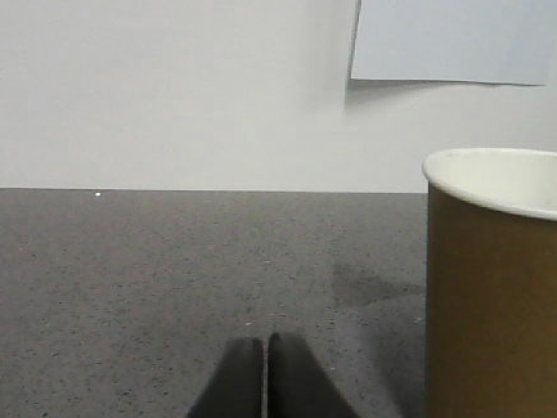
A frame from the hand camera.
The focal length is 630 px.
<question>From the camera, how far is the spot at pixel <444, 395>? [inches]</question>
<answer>The spot at pixel <444, 395> sits about 10.3in away.</answer>
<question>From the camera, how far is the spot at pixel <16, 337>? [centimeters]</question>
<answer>Maybe 35.9cm.</answer>
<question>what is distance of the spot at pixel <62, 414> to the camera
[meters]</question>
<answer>Its depth is about 0.296m.</answer>
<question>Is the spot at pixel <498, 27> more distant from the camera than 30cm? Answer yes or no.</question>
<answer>Yes</answer>
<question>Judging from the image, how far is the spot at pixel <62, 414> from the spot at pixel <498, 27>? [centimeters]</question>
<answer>About 50.8cm, straight-line.</answer>
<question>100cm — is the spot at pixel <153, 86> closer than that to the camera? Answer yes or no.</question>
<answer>Yes</answer>
